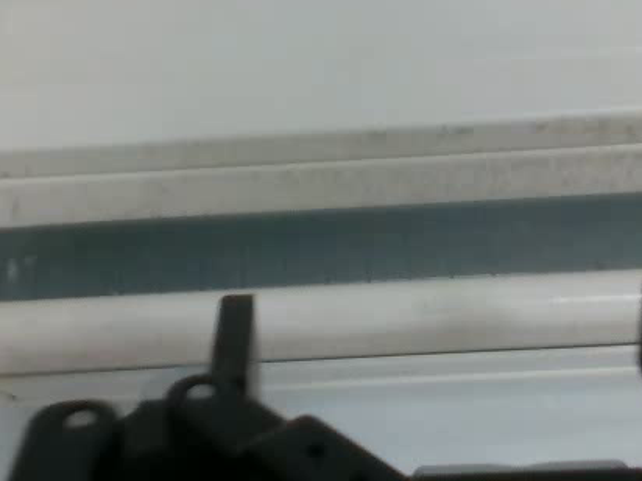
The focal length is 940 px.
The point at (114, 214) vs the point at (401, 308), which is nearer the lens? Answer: The point at (401, 308).
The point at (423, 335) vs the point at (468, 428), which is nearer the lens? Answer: The point at (423, 335).
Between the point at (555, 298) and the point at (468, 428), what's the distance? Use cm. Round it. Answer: 30 centimetres.
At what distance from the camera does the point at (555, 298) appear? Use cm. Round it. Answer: 26 centimetres.
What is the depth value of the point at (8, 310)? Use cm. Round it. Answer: 27 centimetres.
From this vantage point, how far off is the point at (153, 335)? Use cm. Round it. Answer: 27 centimetres.
